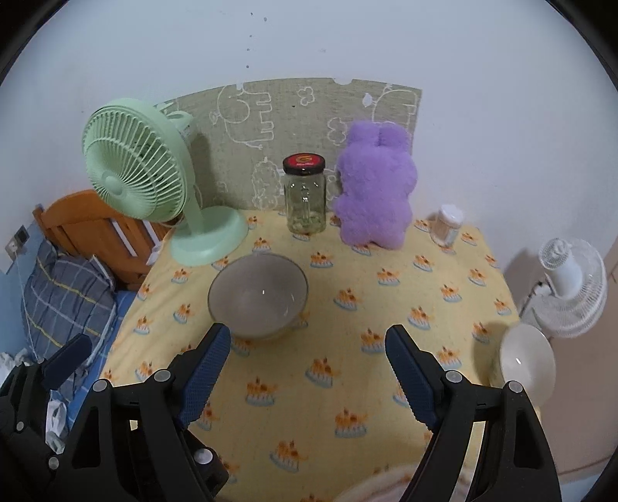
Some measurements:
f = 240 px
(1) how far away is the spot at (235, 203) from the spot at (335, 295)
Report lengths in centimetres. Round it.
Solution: 32 centimetres.
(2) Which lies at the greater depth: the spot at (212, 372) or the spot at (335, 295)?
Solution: The spot at (335, 295).
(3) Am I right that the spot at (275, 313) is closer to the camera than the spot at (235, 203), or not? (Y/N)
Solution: Y.
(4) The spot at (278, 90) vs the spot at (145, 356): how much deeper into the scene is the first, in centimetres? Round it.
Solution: 5 centimetres.
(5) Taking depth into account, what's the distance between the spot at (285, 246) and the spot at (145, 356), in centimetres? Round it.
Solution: 31 centimetres.
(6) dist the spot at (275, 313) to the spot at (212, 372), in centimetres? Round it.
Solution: 21 centimetres.
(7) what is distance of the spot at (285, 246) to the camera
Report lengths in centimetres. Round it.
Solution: 43 centimetres.
